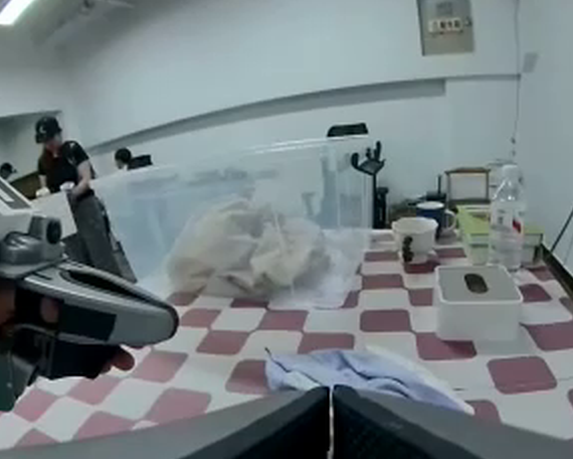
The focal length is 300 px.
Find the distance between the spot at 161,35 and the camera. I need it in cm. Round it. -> 318cm
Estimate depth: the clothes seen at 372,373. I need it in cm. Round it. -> 31cm
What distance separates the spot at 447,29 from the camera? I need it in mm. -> 2136mm
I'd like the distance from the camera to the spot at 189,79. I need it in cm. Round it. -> 324cm
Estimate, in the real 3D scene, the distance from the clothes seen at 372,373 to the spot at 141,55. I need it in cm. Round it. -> 427cm
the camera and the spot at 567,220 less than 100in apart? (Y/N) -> Y
